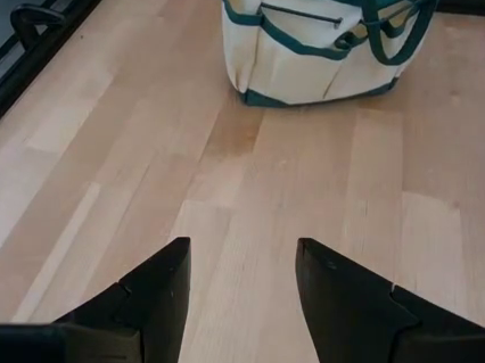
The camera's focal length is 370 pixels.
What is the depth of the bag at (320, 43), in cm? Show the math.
Actual span ≈ 17.4 cm
Opposite edges: (224, 43), (420, 43)
Span in the image = 420 − 224 = 196 px
Distance = focal length × actual span / span in the image = 370 × 17.4 / 196 = 32.8 cm
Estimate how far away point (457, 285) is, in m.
0.28
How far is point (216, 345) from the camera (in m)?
0.27
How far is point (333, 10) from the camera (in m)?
0.30
